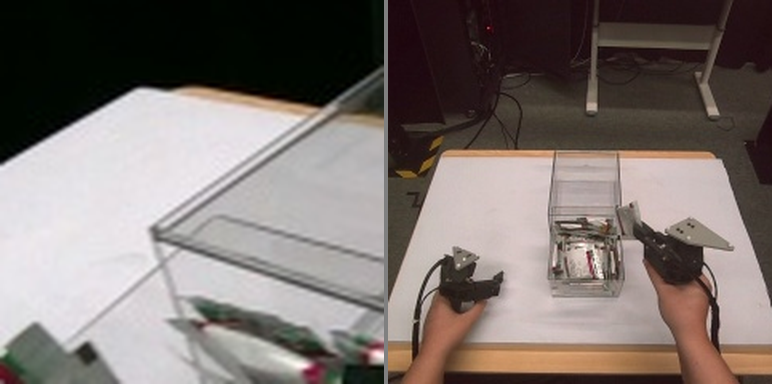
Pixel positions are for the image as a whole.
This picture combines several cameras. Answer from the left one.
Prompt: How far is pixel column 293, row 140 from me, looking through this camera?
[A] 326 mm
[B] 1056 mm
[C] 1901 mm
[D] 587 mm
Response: A

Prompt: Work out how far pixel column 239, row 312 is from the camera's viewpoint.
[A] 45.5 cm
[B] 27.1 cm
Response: B

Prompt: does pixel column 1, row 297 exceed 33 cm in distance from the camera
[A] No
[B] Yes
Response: B

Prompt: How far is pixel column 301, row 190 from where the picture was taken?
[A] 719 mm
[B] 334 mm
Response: B

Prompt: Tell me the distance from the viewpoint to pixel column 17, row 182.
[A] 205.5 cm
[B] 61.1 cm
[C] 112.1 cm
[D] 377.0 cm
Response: B

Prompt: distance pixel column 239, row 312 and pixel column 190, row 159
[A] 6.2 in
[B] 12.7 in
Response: B

